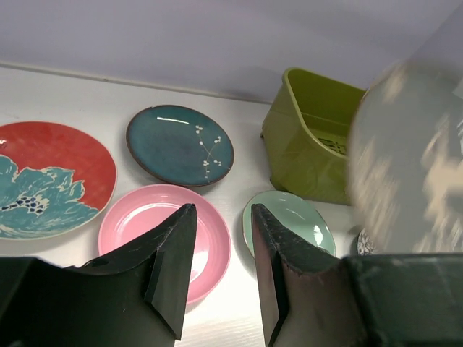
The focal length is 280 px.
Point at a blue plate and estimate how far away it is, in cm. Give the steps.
Location: (176, 142)
Opposite edges: (127, 128), (232, 163)
Size in pixels = √((232 − 127)² + (163 − 128)²) = 111 px
Physical size ≈ 21.0 cm
Depth = focal length × physical size / size in pixels = 280 × 21.0 / 111 = 53.0 cm
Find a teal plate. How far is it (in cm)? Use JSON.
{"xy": [291, 210], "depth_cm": 58.6}
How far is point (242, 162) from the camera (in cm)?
62.3
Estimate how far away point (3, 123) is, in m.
0.462
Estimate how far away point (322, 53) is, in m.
0.748
